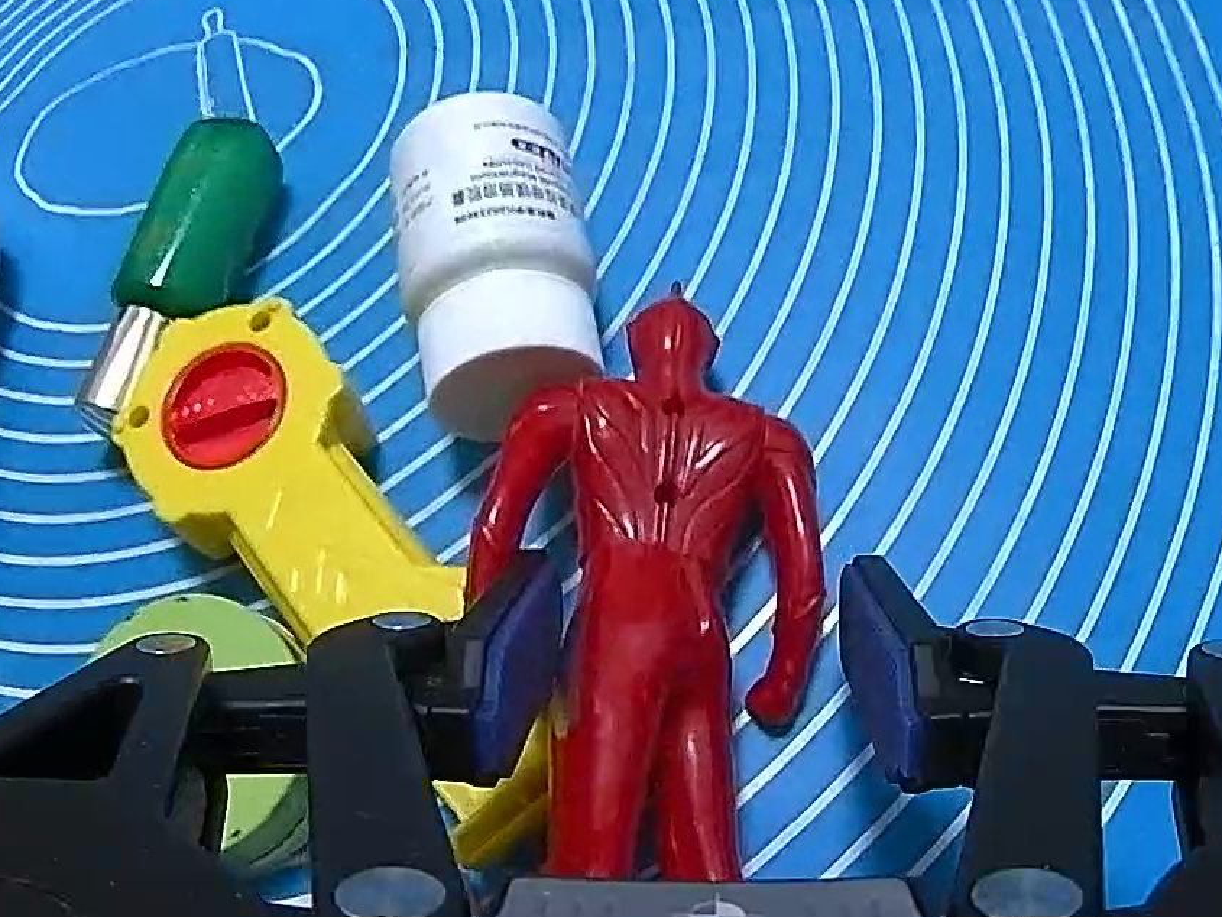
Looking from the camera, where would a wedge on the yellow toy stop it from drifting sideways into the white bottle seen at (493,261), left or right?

right

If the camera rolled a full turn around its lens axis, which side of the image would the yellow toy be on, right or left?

left

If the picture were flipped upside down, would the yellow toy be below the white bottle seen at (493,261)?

no

